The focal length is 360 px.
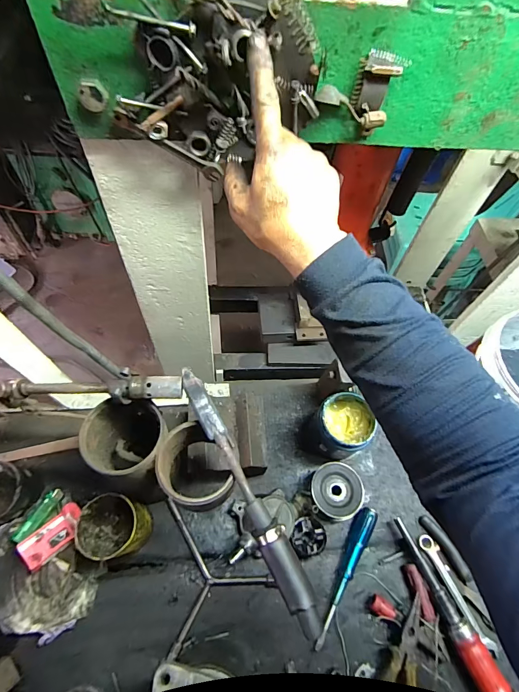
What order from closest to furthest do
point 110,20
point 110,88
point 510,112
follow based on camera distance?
point 110,20, point 110,88, point 510,112

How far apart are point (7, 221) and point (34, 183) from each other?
0.806ft

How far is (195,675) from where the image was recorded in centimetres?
37.6

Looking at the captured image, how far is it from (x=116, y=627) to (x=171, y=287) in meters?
0.509

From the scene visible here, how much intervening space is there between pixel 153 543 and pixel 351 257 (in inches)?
20.39

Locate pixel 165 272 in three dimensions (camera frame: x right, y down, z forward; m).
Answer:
(-0.154, -0.120, 0.592)

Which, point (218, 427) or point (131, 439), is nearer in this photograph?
point (218, 427)

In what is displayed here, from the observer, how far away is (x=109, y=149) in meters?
0.403

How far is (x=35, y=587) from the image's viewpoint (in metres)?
0.505

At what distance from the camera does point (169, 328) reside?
0.725 m

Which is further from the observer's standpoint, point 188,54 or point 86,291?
point 86,291

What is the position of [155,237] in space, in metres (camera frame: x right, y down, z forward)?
(-0.151, -0.158, 0.524)

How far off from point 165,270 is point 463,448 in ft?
1.588

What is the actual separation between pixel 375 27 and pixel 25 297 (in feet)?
1.424

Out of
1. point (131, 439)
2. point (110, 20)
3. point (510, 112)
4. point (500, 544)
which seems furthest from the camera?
point (131, 439)

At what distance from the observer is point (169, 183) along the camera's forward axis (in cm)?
44.6

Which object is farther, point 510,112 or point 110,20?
point 510,112

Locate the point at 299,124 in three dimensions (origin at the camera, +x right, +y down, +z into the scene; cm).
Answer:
(4.1, -22.5, 36.7)

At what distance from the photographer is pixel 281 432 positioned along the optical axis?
643 millimetres

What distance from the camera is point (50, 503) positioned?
542 millimetres

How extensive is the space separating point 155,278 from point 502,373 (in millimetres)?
543

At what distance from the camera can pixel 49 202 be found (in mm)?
1679

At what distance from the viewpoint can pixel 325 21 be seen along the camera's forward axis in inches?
12.09
